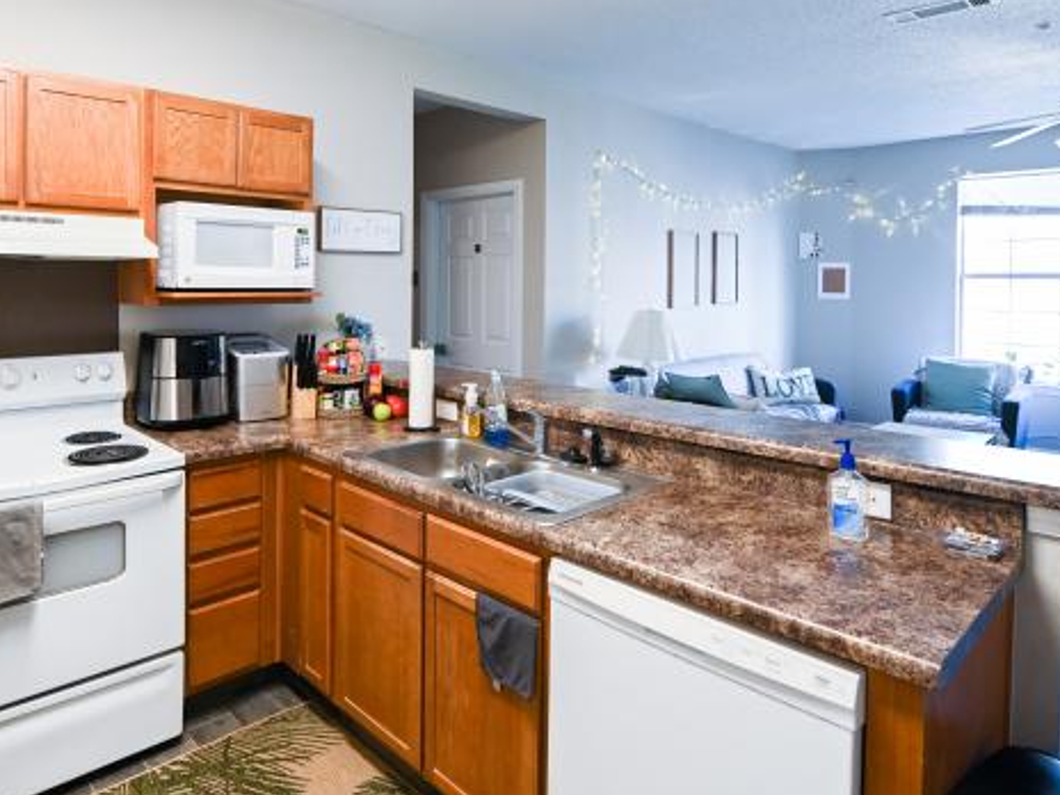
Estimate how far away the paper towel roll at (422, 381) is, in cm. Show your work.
Edge pixels: (422, 341), (421, 431)
Actual size ≈ 32.9 cm
Size in pixels = sqrt((422 - 421)^2 + (431 - 341)^2) = 90 px
Focal length ≈ 760 px
Depth = focal length * actual size / size in pixels = 760 * 32.9 / 90 = 277.8 cm
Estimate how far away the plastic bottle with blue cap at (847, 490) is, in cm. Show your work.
Edge pixels: (844, 439), (848, 540)
Actual size ≈ 21.7 cm
Size in pixels = sqrt((848 - 844)^2 + (540 - 439)^2) = 101 px
Depth = focal length * actual size / size in pixels = 760 * 21.7 / 101 = 163.3 cm
